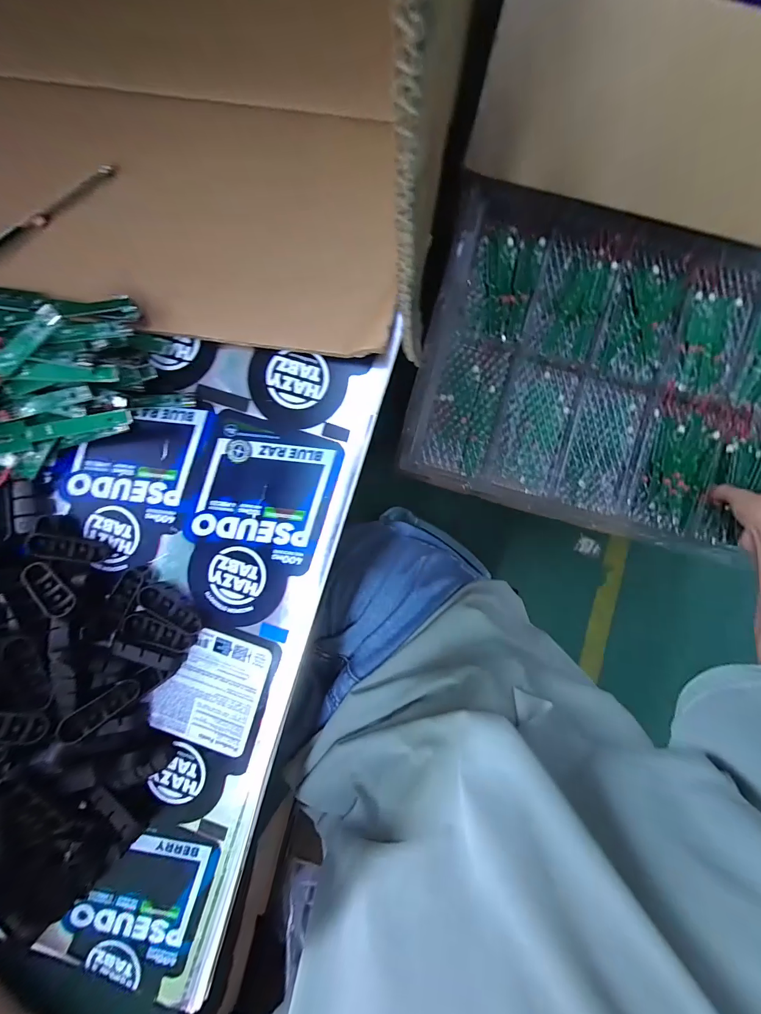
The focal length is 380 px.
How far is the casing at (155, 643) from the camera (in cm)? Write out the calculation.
Opposite edges: (116, 634), (191, 648)
True size ~ 5.2 cm
Apparent size = sqrt((191 - 116)**2 + (648 - 634)**2) = 76 px
Depth = focal length * true size / apparent size = 380 * 5.2 / 76 = 26.0 cm
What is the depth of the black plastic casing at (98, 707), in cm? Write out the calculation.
Opposite edges: (58, 739), (139, 684)
True size ~ 6.6 cm
Apparent size = sqrt((139 - 58)**2 + (739 - 684)**2) = 98 px
Depth = focal length * true size / apparent size = 380 * 6.6 / 98 = 25.6 cm
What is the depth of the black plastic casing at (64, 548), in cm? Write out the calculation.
Opposite edges: (26, 545), (111, 552)
True size ~ 5.9 cm
Apparent size = sqrt((111 - 26)**2 + (552 - 545)**2) = 85 px
Depth = focal length * true size / apparent size = 380 * 5.9 / 85 = 26.4 cm
